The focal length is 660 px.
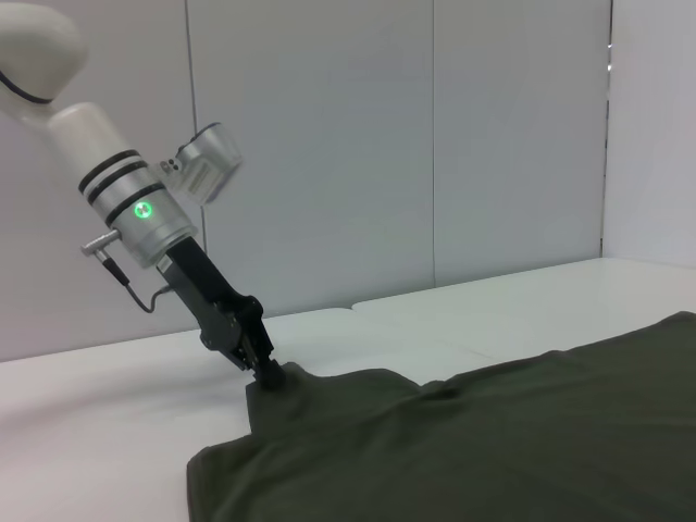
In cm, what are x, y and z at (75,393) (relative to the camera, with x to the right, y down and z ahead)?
(-27.8, 13.0, 66.3)

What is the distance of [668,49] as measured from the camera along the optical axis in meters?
1.119

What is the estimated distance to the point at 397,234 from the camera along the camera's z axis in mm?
1048

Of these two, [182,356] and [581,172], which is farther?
[581,172]

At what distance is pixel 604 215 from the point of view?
1.283 m

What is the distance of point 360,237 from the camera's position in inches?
39.81

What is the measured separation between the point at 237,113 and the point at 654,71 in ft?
2.412

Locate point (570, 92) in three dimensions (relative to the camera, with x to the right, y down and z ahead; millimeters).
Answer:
(386, -304, 1187)

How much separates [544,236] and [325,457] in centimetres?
84.6

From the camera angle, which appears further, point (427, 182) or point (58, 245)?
point (427, 182)

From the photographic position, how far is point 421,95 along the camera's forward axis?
1027 millimetres

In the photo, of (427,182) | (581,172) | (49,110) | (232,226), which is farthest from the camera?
(581,172)

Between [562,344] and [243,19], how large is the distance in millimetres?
572

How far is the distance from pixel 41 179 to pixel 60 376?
0.229 m

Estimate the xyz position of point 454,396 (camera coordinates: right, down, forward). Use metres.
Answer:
(0.090, 0.121, 0.598)

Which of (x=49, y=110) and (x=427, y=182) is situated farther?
(x=427, y=182)

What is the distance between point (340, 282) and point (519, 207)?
0.380 m

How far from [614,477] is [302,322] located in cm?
52.5

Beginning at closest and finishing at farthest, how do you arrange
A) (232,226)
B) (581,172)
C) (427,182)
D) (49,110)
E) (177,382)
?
(49,110), (177,382), (232,226), (427,182), (581,172)

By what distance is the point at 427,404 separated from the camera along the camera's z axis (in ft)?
1.873

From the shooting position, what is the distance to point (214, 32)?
0.847 meters

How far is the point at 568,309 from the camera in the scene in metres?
0.921

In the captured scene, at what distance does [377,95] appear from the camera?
0.986 metres
